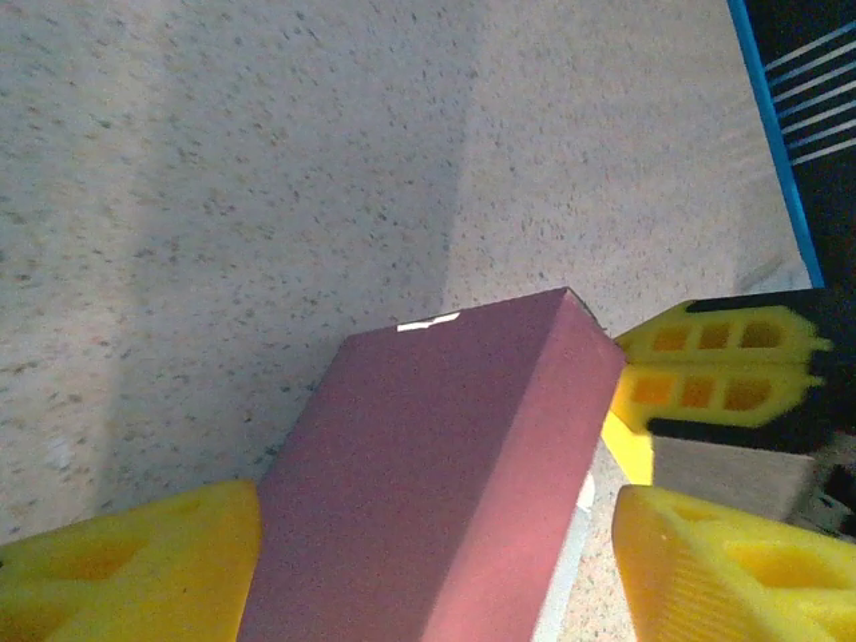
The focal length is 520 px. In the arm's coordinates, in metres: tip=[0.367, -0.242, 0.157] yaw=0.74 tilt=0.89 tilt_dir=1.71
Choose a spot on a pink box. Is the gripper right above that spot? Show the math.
Pink box: pixel (420, 488)
Spot straight below the gripper: (233, 469)
Gap right in the picture ≈ 0.018 m
Gap up in the picture ≈ 0.000 m
Picture right, in the arm's axes = (cos(yaw), sin(yaw)) = (cos(0.74), sin(0.74)) = (0.738, 0.674)
Picture up, in the arm's axes = (-sin(yaw), cos(yaw)) = (-0.674, 0.738)
Move = gap right × picture right + gap up × picture up = 0.018 × (0.738, 0.674) + 0.000 × (-0.674, 0.738) = (0.013, 0.012) m
Goal = tip + move = (0.367, -0.242) + (0.013, 0.012) = (0.380, -0.230) m
Length of the move = √(0.013² + 0.012²) = 0.018 m
Lined up (within 0.02 m)? 0.018 < 0.02, so yes
